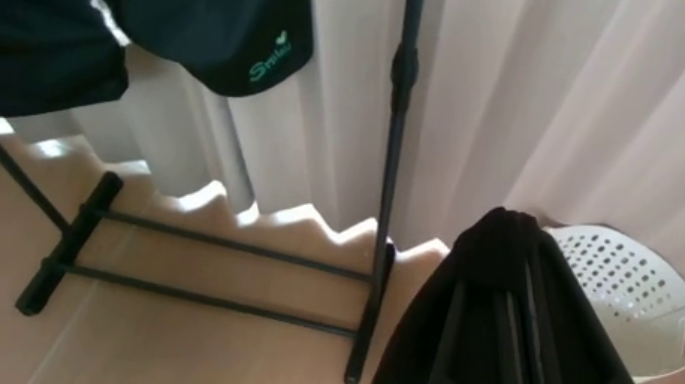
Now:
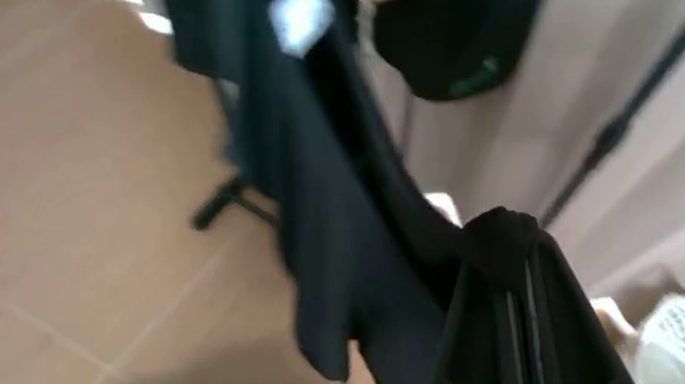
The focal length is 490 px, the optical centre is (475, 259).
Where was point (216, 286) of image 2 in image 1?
[72, 368]
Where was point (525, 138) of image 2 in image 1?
[357, 115]
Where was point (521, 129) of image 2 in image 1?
[348, 106]
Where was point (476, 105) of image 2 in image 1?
[295, 94]
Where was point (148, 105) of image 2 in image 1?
out of view
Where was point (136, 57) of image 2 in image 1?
out of view
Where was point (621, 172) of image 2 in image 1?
[460, 125]
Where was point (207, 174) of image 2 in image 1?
[28, 251]
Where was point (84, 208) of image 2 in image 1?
out of view
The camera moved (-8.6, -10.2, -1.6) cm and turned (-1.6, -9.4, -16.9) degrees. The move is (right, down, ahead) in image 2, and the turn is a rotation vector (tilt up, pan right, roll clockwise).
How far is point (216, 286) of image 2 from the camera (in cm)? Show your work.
Same point in image 1: (72, 368)
Lens distortion: small
Without the rotation = (72, 368) rotated by (1.6, 9.4, 16.9) degrees = (181, 246)
Parallax in y = 246 - 286 = -40 px
Pixels from centre = 246 - 259 = -13 px
Depth = (focal length * move down - pixels from centre * move ahead) / parallax = (490 * (-10.2) - (-13) * (-1.6)) / (-40) = (-4998 - 20.8) / (-40) = -5018.8 / (-40) = 125.5 cm
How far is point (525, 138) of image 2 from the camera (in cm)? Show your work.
Same point in image 1: (357, 115)
Lens distortion: small
Without the rotation = (357, 115) rotated by (1.6, 9.4, 16.9) degrees = (486, 87)
Parallax in y = 87 - 138 = -51 px
Pixels from centre = 87 - 259 = -172 px
Depth = (focal length * move down - pixels from centre * move ahead) / parallax = (490 * (-10.2) - (-172) * (-1.6)) / (-51) = (-4998 - 275.2) / (-51) = -5273.2 / (-51) = 103.4 cm
